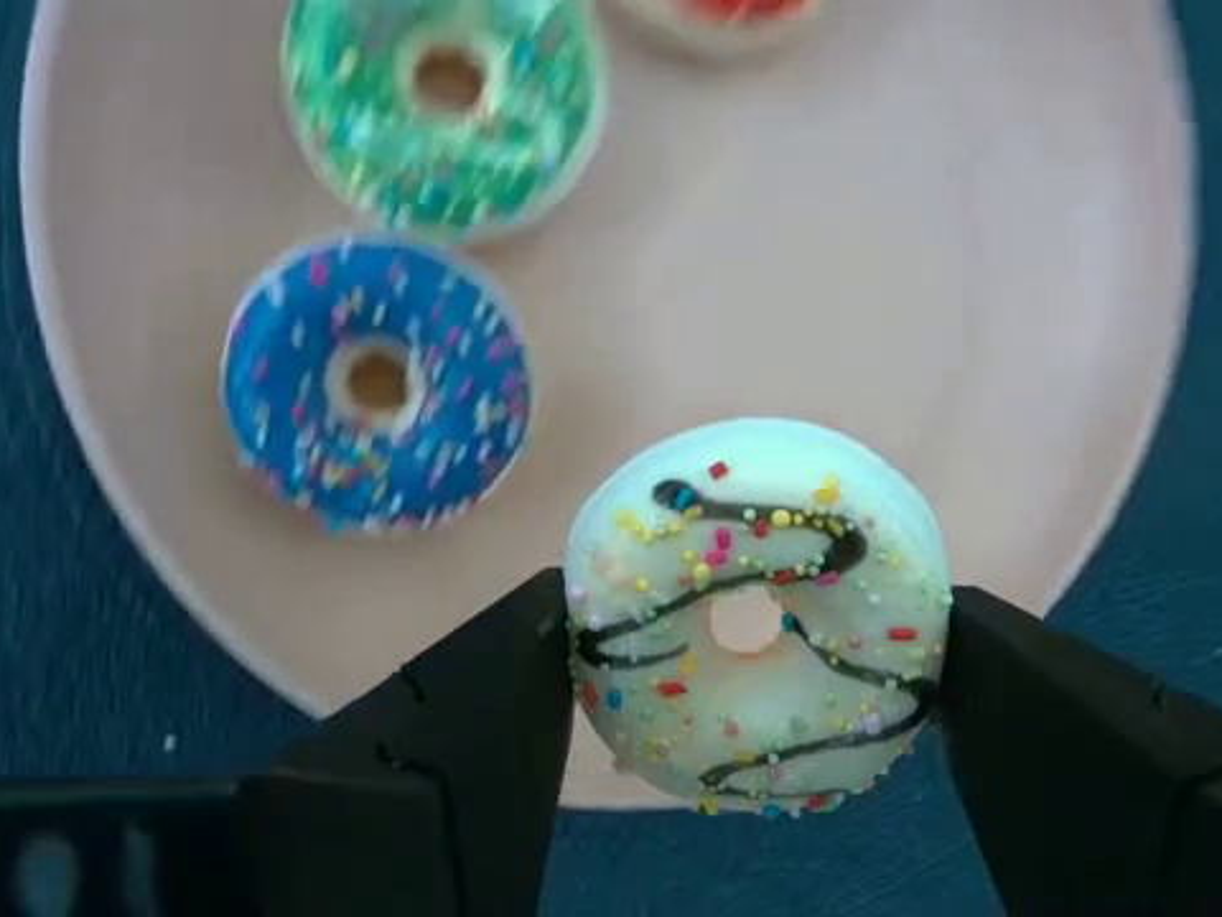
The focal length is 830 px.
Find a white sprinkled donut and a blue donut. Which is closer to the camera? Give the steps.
White sprinkled donut: at (754, 505), depth ≈ 8.4 cm
Blue donut: at (385, 449), depth ≈ 13.1 cm
Comparison: 8.4 < 13.1
Closer: white sprinkled donut
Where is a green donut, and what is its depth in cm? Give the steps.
Location: (454, 166)
Endpoints: (294, 120), (602, 120)
Apparent size = 602 - 294 = 308 px
Physical size ≈ 4.5 cm
Depth = focal length × physical size / apparent size = 830 × 4.5 / 308 = 12.1 cm
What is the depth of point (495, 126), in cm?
12.5
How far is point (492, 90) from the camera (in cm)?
12.5
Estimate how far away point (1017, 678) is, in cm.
8.1
